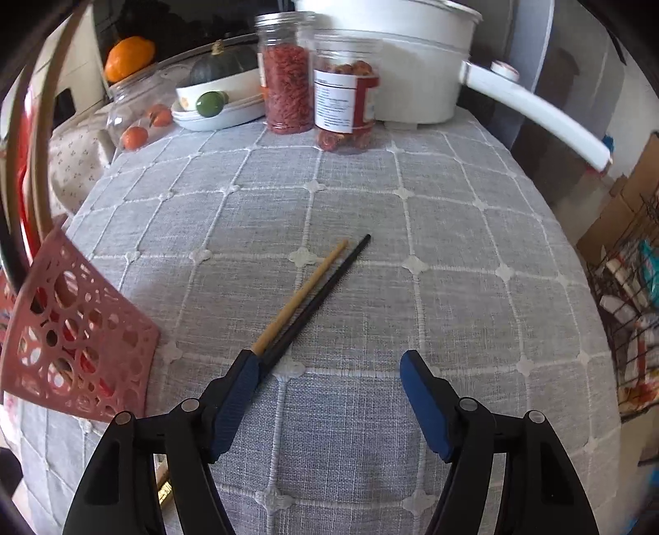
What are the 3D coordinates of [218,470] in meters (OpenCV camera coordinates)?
(-0.057, 0.092, 0.095)

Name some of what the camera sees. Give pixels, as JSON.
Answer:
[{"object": "long handle", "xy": [536, 111]}, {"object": "squash", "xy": [218, 63]}, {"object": "wire rack", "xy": [634, 289]}]

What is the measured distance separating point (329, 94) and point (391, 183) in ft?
0.314

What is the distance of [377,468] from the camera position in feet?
0.324

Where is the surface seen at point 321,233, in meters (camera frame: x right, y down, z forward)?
(-0.007, -0.038, 0.169)

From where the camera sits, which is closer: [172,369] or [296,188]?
[172,369]

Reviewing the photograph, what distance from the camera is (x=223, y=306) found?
5.58 inches

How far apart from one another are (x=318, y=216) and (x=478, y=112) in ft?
1.378

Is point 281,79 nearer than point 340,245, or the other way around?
point 340,245

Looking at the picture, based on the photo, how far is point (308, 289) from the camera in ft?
0.483

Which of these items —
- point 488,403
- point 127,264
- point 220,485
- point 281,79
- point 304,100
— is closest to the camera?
point 220,485

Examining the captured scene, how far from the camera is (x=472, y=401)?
72 millimetres

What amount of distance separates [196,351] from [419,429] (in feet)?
0.417

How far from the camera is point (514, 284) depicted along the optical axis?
0.148 metres

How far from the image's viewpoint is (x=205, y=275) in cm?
15.2

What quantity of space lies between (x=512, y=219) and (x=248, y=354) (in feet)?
0.762

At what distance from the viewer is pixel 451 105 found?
0.757 ft

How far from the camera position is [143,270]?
0.154 metres
